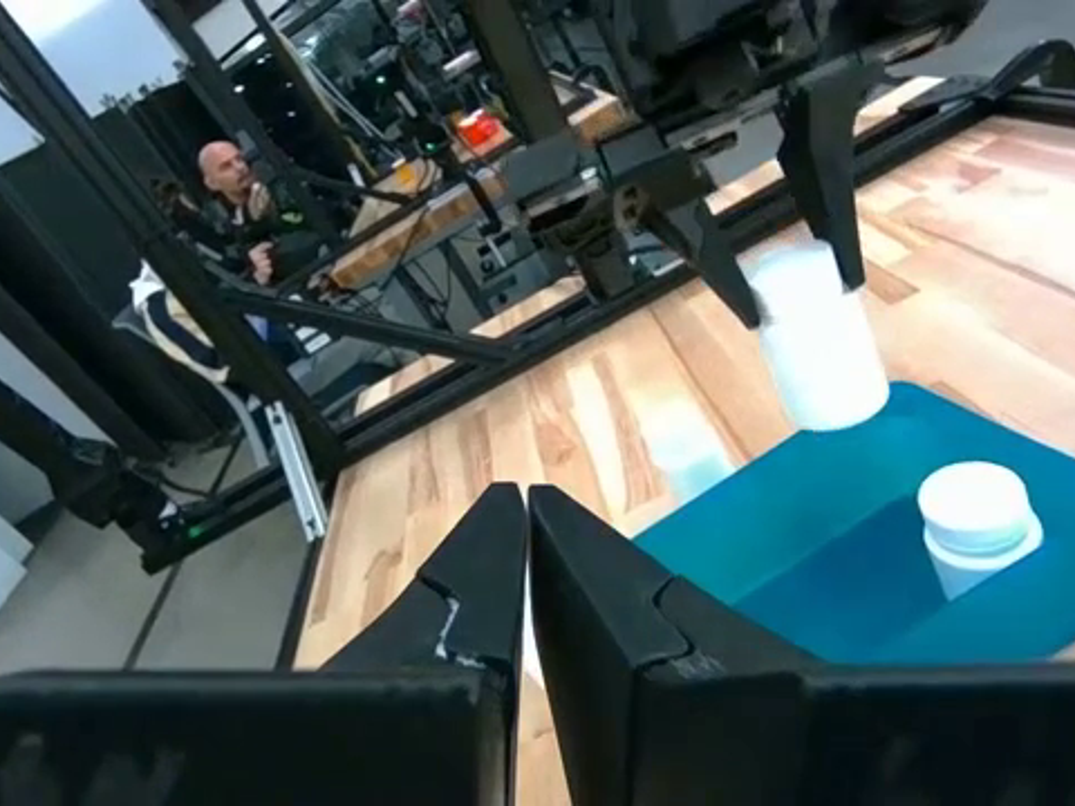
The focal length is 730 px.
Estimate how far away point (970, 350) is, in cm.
44.7
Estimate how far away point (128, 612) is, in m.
2.915
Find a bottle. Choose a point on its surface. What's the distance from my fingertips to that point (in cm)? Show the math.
Where the fingertips would meet: at (538, 524), depth ≈ 10.9 cm
Bottle: at (818, 343), depth ≈ 28.3 cm
Ahead = object depth - fingertip depth = 28.3 - 10.9 = 17.4 cm
Right of the fingertips ≈ 12.6 cm
Down from the fingertips ≈ -4.0 cm
Total distance = sqrt(ahead^2 + right^2 + down^2) = sqrt(17.4^2 + 12.6^2 + (-4.0)^2) = 21.9 cm
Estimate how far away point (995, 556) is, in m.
0.272
